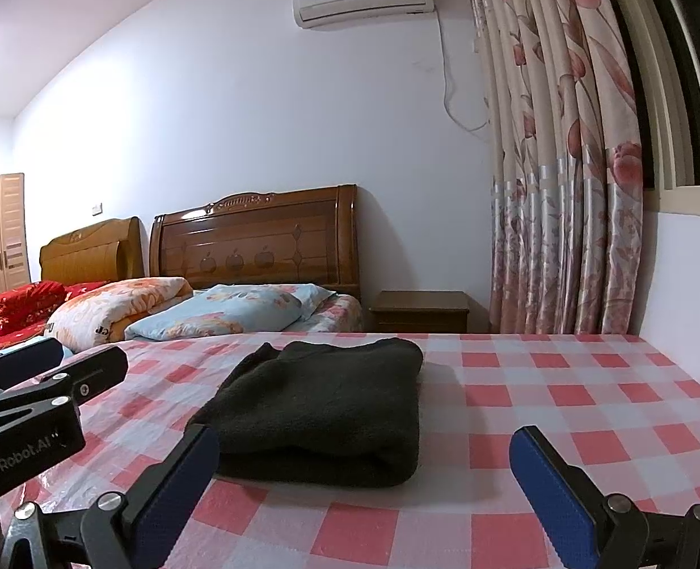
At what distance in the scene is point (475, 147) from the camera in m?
1.687

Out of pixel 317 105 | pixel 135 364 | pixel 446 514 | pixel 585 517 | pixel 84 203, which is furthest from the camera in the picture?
pixel 84 203

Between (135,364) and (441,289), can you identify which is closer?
(135,364)

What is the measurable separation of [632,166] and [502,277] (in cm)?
106.9

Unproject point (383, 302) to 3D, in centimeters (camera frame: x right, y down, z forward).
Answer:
(16.3, 8.8, 171.2)

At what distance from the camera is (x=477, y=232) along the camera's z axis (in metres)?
1.763

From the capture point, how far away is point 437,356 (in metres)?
0.509

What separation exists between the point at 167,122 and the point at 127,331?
1.804 m

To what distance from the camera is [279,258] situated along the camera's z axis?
1946mm

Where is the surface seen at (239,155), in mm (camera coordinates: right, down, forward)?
(-700, -827, 2037)

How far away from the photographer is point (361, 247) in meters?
1.950

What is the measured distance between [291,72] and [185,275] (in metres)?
1.458

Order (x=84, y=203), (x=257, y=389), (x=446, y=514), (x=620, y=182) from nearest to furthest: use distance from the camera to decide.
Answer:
1. (x=446, y=514)
2. (x=257, y=389)
3. (x=620, y=182)
4. (x=84, y=203)

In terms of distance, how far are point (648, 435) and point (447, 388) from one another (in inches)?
10.17

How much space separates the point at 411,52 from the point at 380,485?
2.108 meters

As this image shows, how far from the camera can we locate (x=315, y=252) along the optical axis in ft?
6.229

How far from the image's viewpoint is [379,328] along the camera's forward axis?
5.345ft

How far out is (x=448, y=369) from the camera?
46.2cm

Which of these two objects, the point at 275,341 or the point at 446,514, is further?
the point at 275,341

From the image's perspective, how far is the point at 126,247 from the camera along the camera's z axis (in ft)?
7.421

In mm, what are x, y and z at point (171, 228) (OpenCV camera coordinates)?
(-1221, -409, 2152)

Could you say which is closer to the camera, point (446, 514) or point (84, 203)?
point (446, 514)

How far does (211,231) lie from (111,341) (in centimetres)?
110.8
